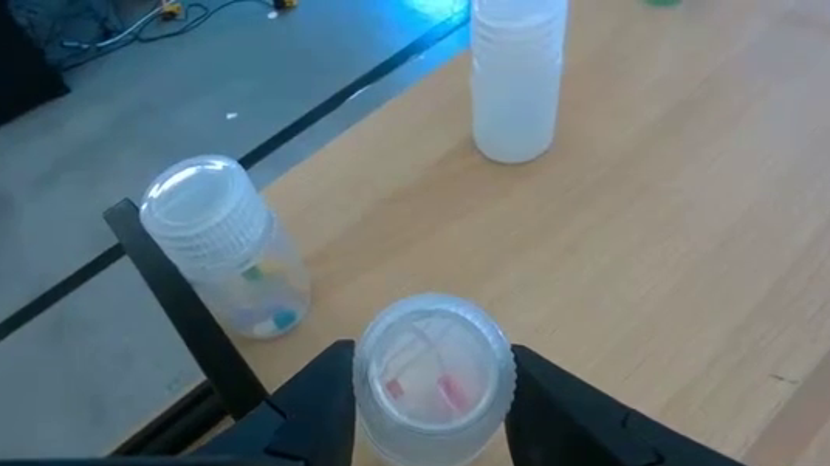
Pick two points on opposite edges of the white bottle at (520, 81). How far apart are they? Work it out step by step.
Physical size ≈ 3.2 cm
Opposite edges: (471, 81), (559, 81)
Size in pixels = 559 - 471 = 88 px
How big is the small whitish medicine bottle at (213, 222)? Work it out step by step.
Physical size ≈ 6.6 cm
Opposite edges: (169, 167), (293, 324)
Size in pixels = √((293 - 169)² + (324 - 167)²) = 200 px
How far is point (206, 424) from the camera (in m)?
0.321
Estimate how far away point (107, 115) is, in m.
2.028
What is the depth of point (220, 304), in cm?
16.1
